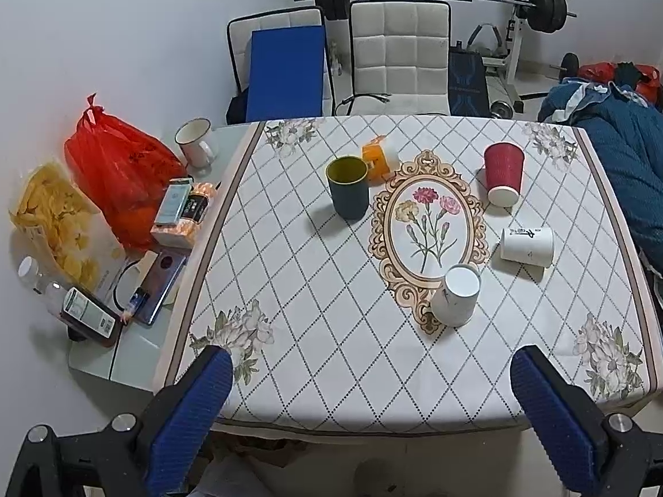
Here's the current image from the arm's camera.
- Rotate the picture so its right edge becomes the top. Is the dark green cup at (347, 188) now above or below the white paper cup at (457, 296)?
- below
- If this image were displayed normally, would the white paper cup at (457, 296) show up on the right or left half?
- right
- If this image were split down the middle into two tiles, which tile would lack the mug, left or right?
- right
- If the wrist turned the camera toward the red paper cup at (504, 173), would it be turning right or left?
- right
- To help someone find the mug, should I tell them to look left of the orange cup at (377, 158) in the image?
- yes
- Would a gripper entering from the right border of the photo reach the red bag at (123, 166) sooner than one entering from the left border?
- no
